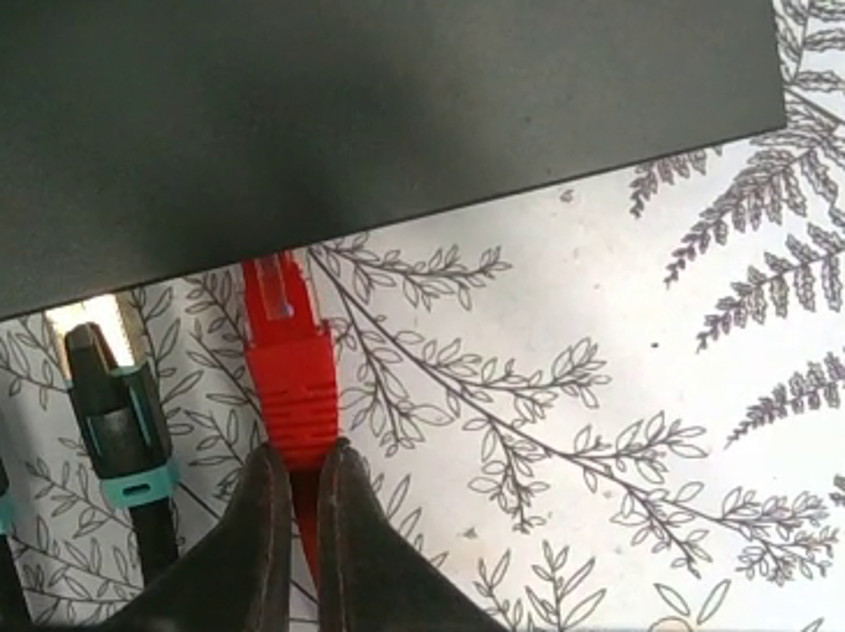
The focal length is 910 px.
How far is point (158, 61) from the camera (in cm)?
11.8
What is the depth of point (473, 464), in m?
0.157
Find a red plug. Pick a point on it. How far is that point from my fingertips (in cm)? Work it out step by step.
Where the fingertips would meet: at (309, 470), depth: about 14.9 cm
Red plug: at (288, 355), depth: about 13.5 cm
Forward = object depth - fingertip depth = 13.5 - 14.9 = -1.4 cm
Right of the fingertips: about -0.3 cm
Down from the fingertips: about -1.9 cm
Total distance = sqrt(forward^2 + right^2 + down^2) = sqrt((-1.4)^2 + (-0.3)^2 + (-1.9)^2) = 2.4 cm
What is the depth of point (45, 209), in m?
0.123
